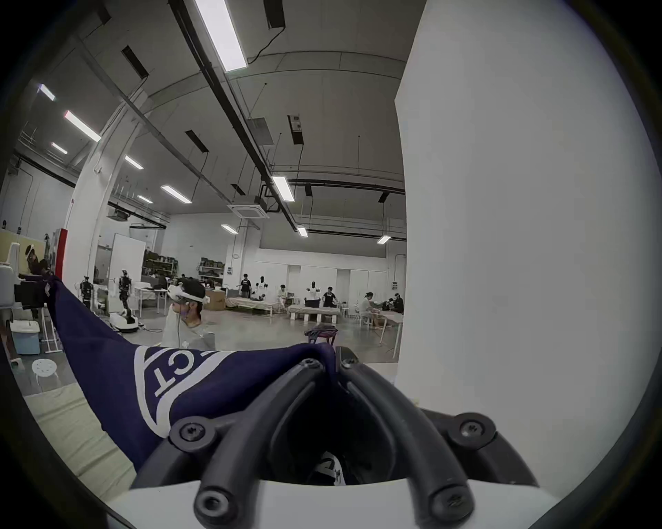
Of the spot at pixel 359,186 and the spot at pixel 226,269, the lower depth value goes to the spot at pixel 359,186.
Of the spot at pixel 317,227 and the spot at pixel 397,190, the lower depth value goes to the spot at pixel 397,190.
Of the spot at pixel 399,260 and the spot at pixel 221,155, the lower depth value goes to the spot at pixel 221,155.
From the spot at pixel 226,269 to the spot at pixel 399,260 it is 7.8 meters.
